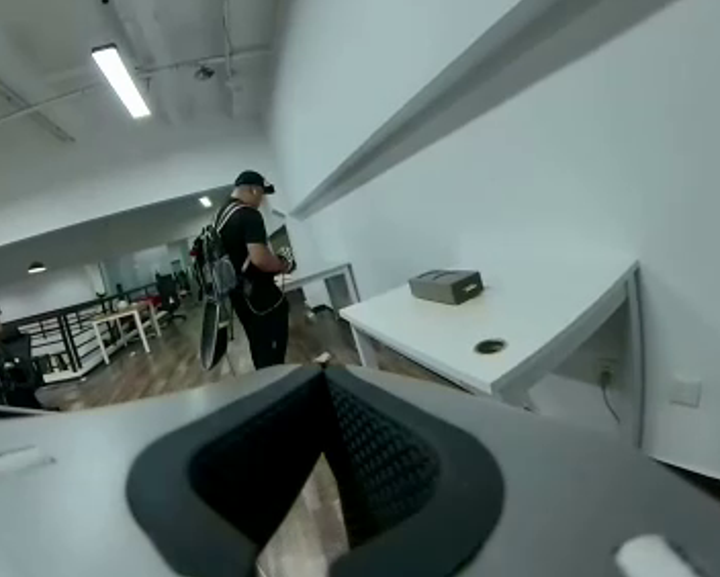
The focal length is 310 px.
**Question:** Camera-to-box at <446, 287> range? (Unit: centimeters)
**Answer:** Looks like 96 cm.

**Question:** Need the farther of point <301, 43> and point <256, 127> from the camera.
**Answer:** Point <256, 127>, I'd say.

**Question:** What's the distance to point <181, 23> from the camera position? (Unit: centimeters)
**Answer:** Close to 191 cm.

**Question:** Distance of point <172, 11> from the lens? (Unit: centimeters)
**Answer:** About 173 cm.

**Question:** What's the camera's distance to point <467, 271>? (Unit: centimeters)
**Answer:** The depth is 100 cm.

**Question:** Point <234, 37> is how far from the camera? (Unit: centimeters)
**Answer:** Depth: 227 cm.

**Question:** Estimate the camera's range to point <610, 326>. (Unit: centimeters)
**Answer:** It's 87 cm away.

**Question:** How far is point <234, 37> away from the box at <446, 287>? (Unit: centimeters)
**Answer:** Somewhere around 317 cm.

